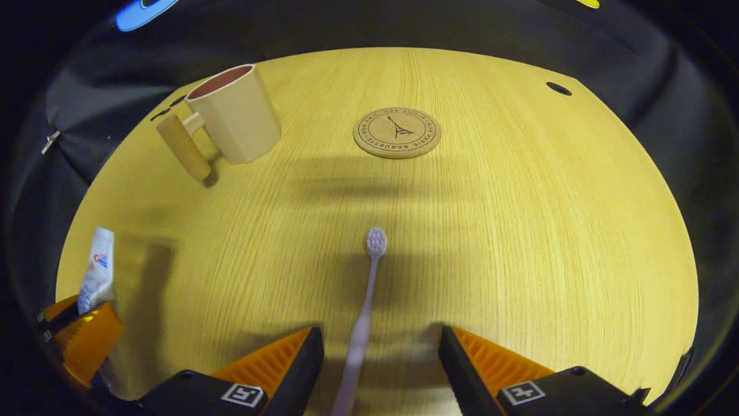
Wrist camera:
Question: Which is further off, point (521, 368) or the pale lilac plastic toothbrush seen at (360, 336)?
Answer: the pale lilac plastic toothbrush seen at (360, 336)

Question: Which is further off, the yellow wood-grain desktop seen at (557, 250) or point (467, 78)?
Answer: point (467, 78)

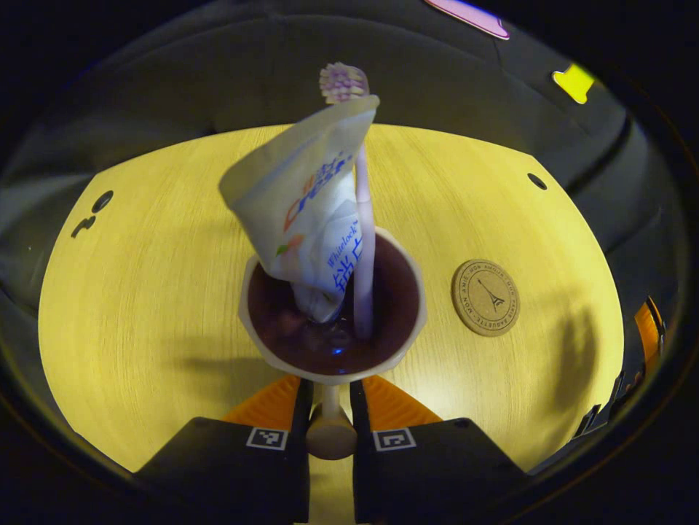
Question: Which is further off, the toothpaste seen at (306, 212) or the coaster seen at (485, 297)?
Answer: the coaster

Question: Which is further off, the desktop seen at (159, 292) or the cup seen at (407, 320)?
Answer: the desktop

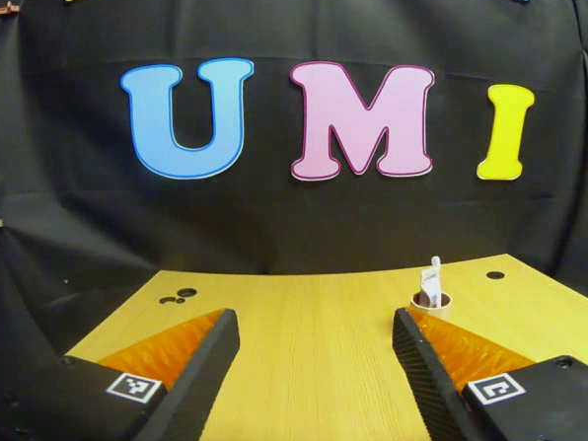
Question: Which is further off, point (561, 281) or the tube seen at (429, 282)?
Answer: point (561, 281)

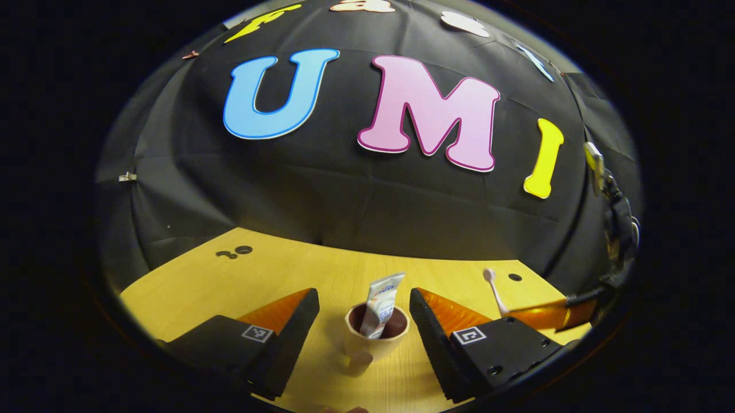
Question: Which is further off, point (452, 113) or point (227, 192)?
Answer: point (227, 192)

